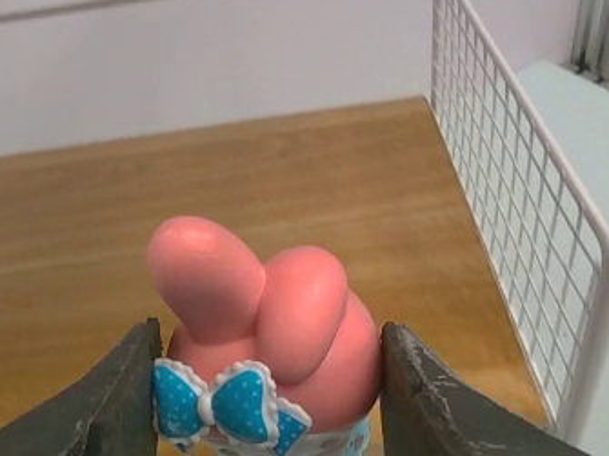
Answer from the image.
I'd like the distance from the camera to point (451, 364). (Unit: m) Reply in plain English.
From where the picture was taken, point (451, 364) is about 0.225 meters away.

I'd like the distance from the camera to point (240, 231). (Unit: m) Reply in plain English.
From where the picture was taken, point (240, 231) is about 0.288 meters away.

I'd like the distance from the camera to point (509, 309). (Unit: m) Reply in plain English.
From where the picture was taken, point (509, 309) is about 0.242 meters away.

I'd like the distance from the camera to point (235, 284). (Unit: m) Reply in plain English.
From where the picture was taken, point (235, 284) is about 0.118 meters away.

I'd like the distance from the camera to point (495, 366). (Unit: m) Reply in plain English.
From where the picture was taken, point (495, 366) is about 0.223 meters away.

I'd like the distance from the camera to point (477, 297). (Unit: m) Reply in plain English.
From where the picture was taken, point (477, 297) is about 0.246 meters away.

